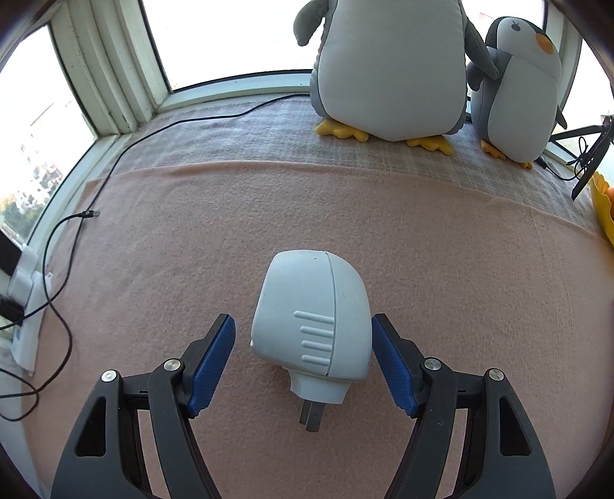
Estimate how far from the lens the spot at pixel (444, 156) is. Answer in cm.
20.3 centimeters
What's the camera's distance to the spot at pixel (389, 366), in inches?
3.3 inches
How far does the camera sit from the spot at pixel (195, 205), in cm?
18.4 centimeters
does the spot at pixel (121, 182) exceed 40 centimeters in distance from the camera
No
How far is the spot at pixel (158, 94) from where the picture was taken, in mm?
282 millimeters
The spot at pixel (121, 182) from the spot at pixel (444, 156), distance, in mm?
379 millimeters
